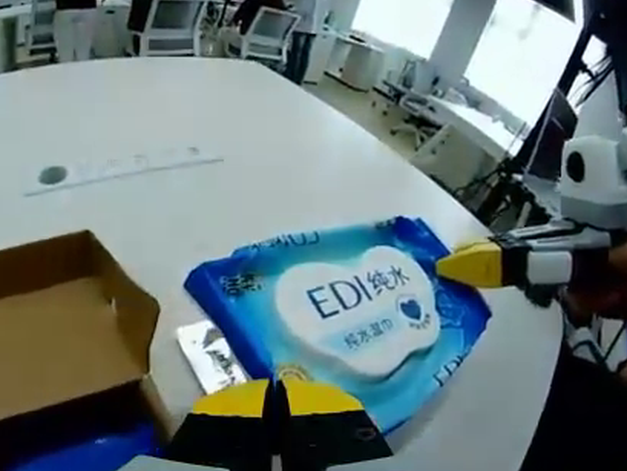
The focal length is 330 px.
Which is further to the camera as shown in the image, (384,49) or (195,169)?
(384,49)

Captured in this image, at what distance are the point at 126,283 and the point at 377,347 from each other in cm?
13.6

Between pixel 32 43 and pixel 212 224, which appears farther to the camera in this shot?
pixel 32 43

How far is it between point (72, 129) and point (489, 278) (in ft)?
1.861

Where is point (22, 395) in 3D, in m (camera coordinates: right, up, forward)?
(-0.138, -0.079, 0.094)

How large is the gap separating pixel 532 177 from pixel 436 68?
4302 millimetres

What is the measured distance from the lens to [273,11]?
7.916 ft

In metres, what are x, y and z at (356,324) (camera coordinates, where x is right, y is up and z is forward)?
(0.021, -0.043, 0.152)

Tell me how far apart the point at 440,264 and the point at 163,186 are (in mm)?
324

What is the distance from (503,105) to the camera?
12.163 feet

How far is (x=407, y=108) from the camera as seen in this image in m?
3.506

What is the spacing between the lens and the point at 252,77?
0.833 meters

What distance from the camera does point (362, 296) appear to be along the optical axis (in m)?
0.167

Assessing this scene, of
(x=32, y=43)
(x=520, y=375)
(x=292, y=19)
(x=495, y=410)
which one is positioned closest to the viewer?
(x=495, y=410)

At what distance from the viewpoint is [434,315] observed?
18.2 centimetres

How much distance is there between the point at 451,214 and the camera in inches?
23.46

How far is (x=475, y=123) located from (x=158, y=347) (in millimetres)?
2209

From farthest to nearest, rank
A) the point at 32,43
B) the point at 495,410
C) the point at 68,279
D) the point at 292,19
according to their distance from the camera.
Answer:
the point at 292,19
the point at 32,43
the point at 495,410
the point at 68,279

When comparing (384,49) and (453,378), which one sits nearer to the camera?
(453,378)

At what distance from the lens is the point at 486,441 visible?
0.838 feet

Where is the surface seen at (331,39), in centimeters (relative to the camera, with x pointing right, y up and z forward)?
(30.3, 255.7, 369.5)

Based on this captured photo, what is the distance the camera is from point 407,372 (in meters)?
0.150

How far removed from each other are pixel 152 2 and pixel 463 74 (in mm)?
4126
